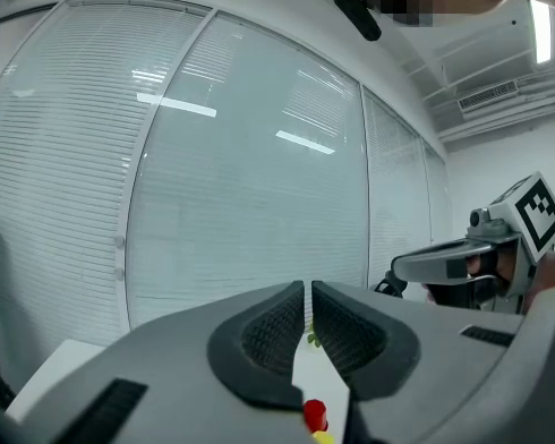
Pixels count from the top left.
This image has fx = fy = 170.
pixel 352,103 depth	0.87 metres
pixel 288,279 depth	0.68 metres
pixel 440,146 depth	1.64 metres
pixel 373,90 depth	0.97 metres
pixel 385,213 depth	0.96 metres
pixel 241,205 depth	0.60 metres
